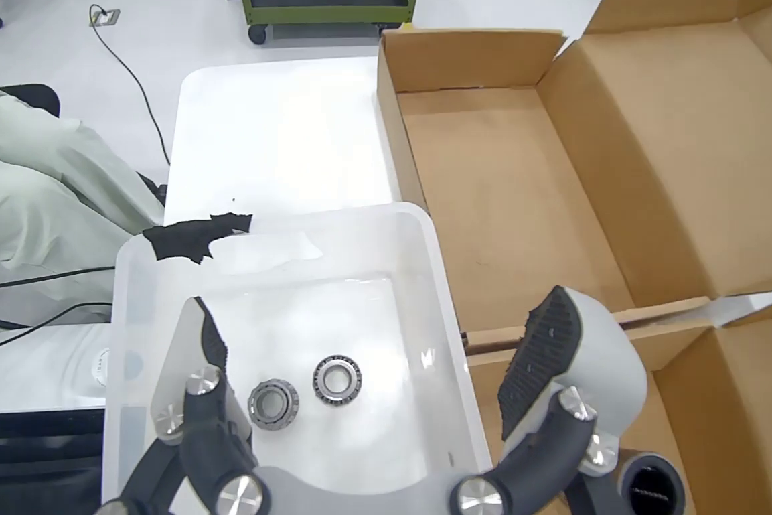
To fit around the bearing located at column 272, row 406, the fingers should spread 3.8 cm.
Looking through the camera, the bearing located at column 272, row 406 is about 24.6 cm away.
